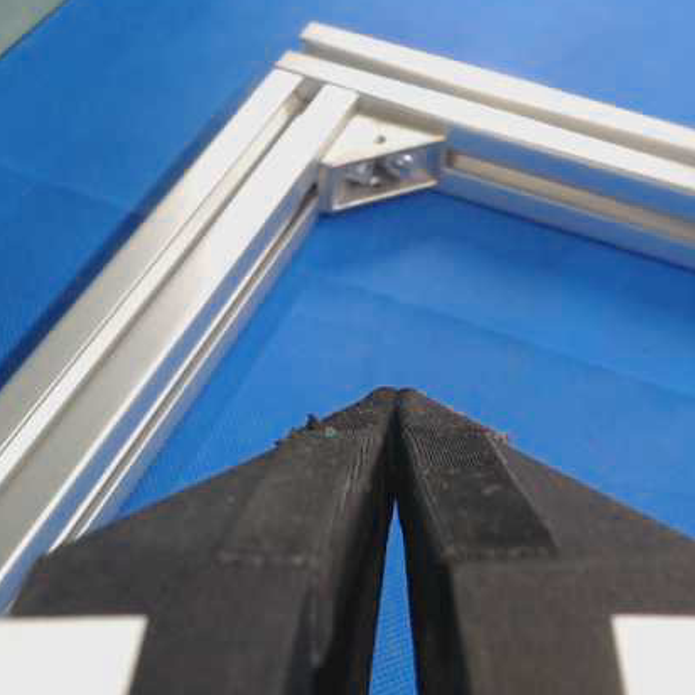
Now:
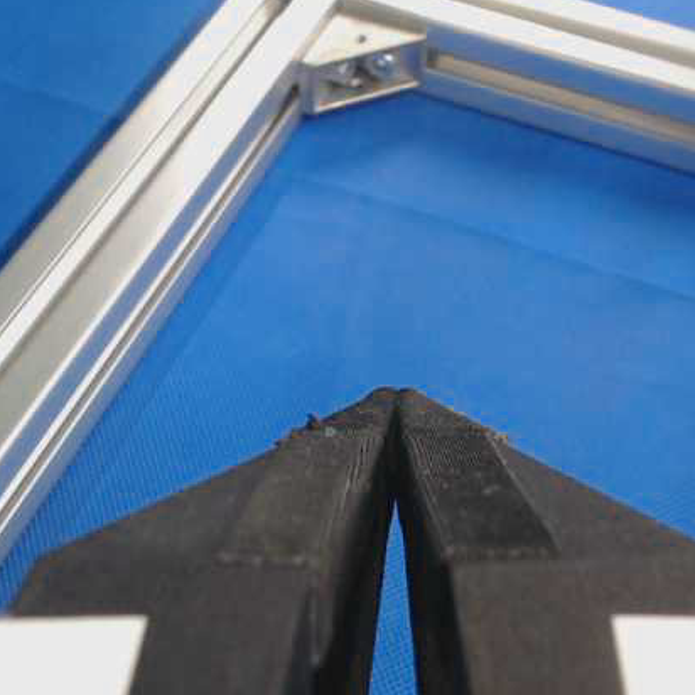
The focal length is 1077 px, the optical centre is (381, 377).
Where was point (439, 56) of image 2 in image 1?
[458, 156]
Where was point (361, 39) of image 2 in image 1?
[381, 140]
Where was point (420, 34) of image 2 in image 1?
[440, 135]
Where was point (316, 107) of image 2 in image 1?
[334, 205]
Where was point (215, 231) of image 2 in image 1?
[230, 329]
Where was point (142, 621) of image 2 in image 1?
on the gripper
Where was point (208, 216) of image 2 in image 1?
[224, 314]
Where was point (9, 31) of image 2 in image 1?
[35, 125]
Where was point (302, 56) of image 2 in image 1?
[321, 157]
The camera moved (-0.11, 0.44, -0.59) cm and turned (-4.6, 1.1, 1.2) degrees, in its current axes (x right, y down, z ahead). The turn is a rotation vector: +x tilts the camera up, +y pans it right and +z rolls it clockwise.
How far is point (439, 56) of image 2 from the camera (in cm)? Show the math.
Match in image 1: (458, 156)
Lens distortion: small
With the camera's turn undone = (458, 156) rotated by (4.6, -1.1, -1.2) degrees = (433, 63)
Shift in y = 63 - 56 = 7 px, too small to triangulate
Estimated depth ≈ 31.9 cm
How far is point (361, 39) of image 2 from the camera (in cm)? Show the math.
Match in image 1: (381, 140)
Lens distortion: small
With the camera's turn undone = (381, 140) rotated by (4.6, -1.1, -1.2) degrees = (354, 48)
Shift in y = 48 - 39 = 9 px, too small to triangulate
Estimated depth ≈ 31.0 cm
